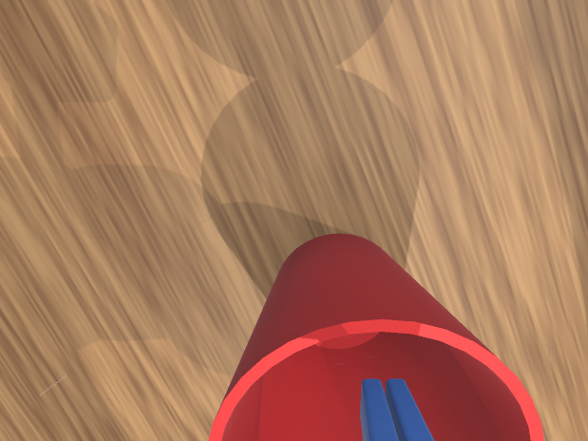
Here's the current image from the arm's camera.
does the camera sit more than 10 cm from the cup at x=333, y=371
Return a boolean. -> True
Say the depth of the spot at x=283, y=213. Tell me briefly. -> Around 19.8 cm.
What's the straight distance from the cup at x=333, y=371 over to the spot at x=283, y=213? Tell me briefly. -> About 7.0 cm.
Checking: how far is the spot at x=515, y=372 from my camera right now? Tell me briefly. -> Estimated at 21.9 cm.
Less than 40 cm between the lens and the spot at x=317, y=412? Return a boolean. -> True
